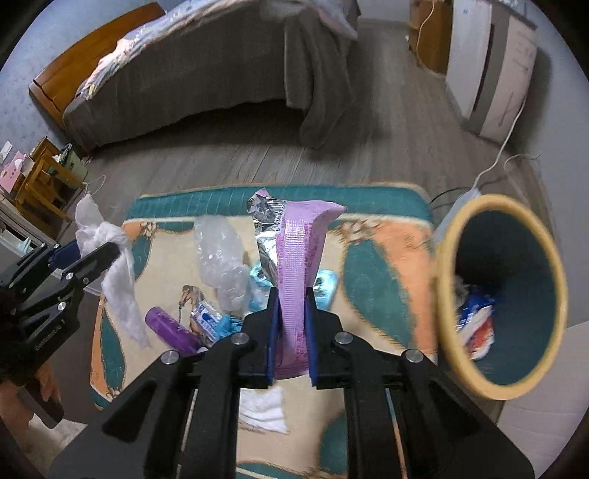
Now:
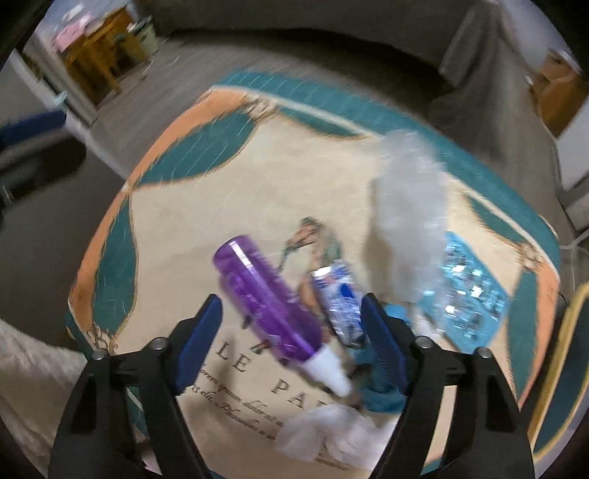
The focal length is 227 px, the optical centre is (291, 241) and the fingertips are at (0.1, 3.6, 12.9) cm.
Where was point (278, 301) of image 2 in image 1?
[179, 335]
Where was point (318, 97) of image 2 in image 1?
[175, 208]
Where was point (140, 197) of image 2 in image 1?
[109, 306]
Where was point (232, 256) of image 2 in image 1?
[154, 320]
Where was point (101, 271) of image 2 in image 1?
[104, 356]
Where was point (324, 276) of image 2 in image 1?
[195, 312]
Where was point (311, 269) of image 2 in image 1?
[193, 311]
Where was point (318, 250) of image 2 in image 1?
[193, 301]
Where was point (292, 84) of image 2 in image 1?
[162, 202]
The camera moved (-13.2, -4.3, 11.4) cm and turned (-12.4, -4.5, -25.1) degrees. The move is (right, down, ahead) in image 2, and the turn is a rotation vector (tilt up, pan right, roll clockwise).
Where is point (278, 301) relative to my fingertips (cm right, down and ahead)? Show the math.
Same point in image 1: (179, 335)
Lens distortion: too large to triangulate
Estimated depth ≈ 13.2 cm
Right of the camera = (x - centre x) × depth / focal length = (278 - 291) × 13.2 / 227 = -0.8 cm
Down from the camera = (y - centre y) × depth / focal length = (301 - 241) × 13.2 / 227 = 3.5 cm
Offset = (right, down, depth) - fingertips = (-0.8, 3.5, 13.2) - (0.1, 3.6, 12.9) = (-0.9, -0.1, 0.3) cm
Would closing now pinch that exact spot? yes
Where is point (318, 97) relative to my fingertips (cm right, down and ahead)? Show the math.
Same point in image 1: (175, 208)
Lens distortion: too large to triangulate
Estimated depth ≈ 19.7 cm
Right of the camera ≈ 2.8 cm
Down from the camera ≈ -14.7 cm
Offset = (right, down, depth) - fingertips = (2.8, -14.7, 19.7) - (0.1, 3.6, 12.9) = (2.7, -18.3, 6.8) cm
Would closing now pinch that exact spot? no
